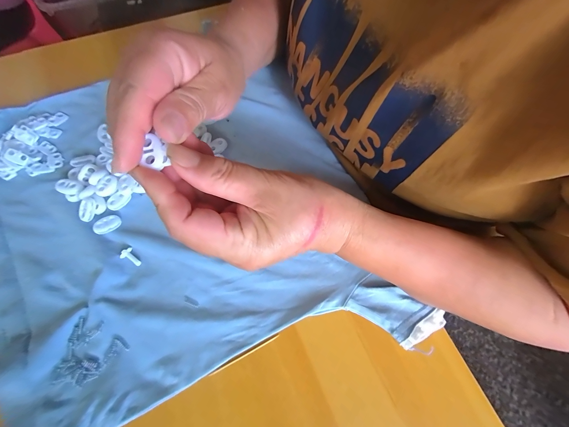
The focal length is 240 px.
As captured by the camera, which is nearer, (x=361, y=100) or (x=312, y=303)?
(x=361, y=100)

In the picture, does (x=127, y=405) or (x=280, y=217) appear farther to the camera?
(x=127, y=405)

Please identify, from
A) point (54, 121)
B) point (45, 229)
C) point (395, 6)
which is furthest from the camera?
point (54, 121)

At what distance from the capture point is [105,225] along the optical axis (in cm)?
22.2

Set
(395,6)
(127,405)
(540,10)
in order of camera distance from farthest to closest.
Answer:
(127,405), (395,6), (540,10)

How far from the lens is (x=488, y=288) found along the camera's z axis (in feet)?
0.540

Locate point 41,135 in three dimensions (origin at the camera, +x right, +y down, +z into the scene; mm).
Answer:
(-257, -83, 257)

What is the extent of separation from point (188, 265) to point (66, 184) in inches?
5.57

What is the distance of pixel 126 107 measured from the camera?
0.123 meters

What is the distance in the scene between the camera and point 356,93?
184 millimetres

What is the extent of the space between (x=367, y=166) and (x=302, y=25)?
0.426 feet

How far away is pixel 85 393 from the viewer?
0.183 metres

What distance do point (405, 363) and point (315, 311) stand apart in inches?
3.28

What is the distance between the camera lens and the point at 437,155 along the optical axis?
157mm

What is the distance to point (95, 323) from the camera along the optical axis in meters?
0.197

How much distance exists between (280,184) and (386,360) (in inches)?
6.86

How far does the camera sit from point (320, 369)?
0.200 m

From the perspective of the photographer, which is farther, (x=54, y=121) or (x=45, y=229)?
(x=54, y=121)

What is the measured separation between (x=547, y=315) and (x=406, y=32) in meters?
0.205

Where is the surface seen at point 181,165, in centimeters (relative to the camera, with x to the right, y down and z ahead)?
(-5.6, -2.6, 13.2)

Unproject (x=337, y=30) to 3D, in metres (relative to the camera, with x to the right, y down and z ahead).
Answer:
(0.040, -0.140, 0.187)

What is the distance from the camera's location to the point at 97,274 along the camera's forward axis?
20.8 cm

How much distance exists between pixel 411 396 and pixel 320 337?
0.080 m
